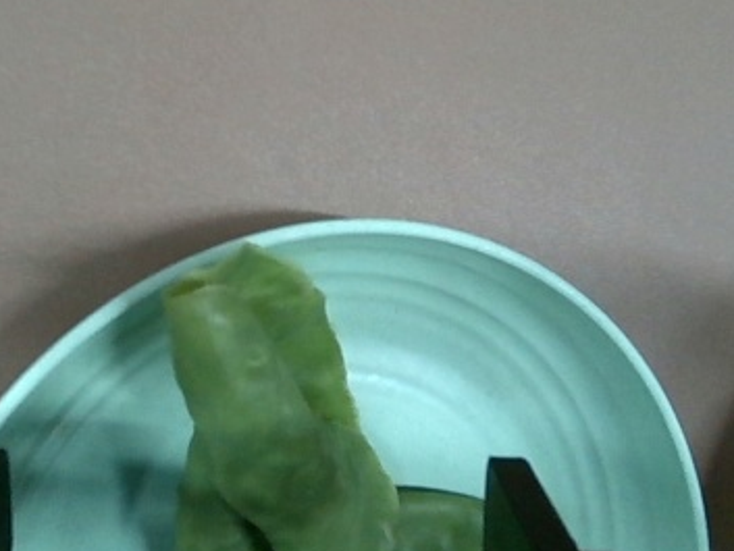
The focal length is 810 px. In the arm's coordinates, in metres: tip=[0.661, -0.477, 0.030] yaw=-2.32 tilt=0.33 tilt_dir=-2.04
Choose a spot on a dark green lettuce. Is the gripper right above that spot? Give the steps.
Dark green lettuce: at (275, 473)
Spot straight below the gripper: (249, 494)
Error right in the picture ~ 0.005 m
Error up in the picture ~ 0.005 m
Picture right, in the arm's axes = (cos(yaw), sin(yaw)) = (cos(-2.32), sin(-2.32)) = (-0.681, -0.732)
Picture up, in the arm's axes = (-sin(yaw), cos(yaw)) = (0.732, -0.681)
Move = error right * picture right + error up * picture up = 0.005 * (-0.681, -0.732) + 0.005 * (0.732, -0.681) = (0.000, -0.007) m
Target = tip + move = (0.661, -0.477) + (0.000, -0.007) = (0.661, -0.484) m
Length of the move = sqrt(0.000**2 + (-0.007)**2) = 0.007 m
Lined up (within 0.02 m)? 0.007 < 0.02, so yes
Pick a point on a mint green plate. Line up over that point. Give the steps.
Mint green plate: at (525, 348)
Spot straight below the gripper: (249, 494)
Error right in the picture ~ 0.078 m
Error up in the picture ~ 0.021 m
Picture right, in the arm's axes = (cos(yaw), sin(yaw)) = (cos(-2.32), sin(-2.32)) = (-0.681, -0.732)
Picture up, in the arm's axes = (-sin(yaw), cos(yaw)) = (0.732, -0.681)
Move = error right * picture right + error up * picture up = 0.078 * (-0.681, -0.732) + 0.021 * (0.732, -0.681) = (-0.038, -0.071) m
Target = tip + move = (0.661, -0.477) + (-0.038, -0.071) = (0.623, -0.548) m
Length of the move = sqrt((-0.038)**2 + (-0.071)**2) = 0.081 m
Lined up before the move (within 0.02 m)? 0.081 >= 0.02, so no
